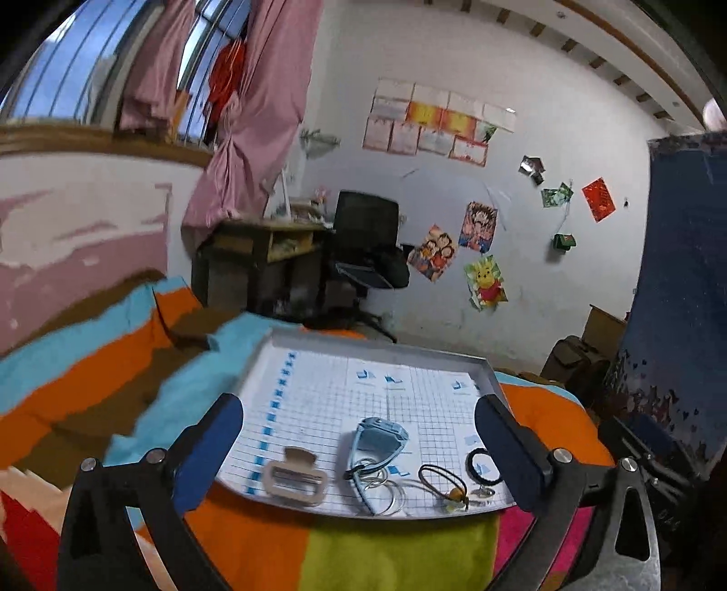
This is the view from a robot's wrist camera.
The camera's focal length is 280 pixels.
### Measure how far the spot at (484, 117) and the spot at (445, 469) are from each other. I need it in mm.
Straight line: 2349 mm.

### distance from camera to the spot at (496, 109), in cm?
It's 156.0 cm away.

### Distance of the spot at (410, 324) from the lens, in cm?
218.7 cm, roughly.

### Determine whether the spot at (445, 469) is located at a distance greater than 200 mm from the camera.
yes

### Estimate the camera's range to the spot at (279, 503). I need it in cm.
Around 19.9 cm.

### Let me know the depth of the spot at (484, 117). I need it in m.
Its depth is about 1.607 m.

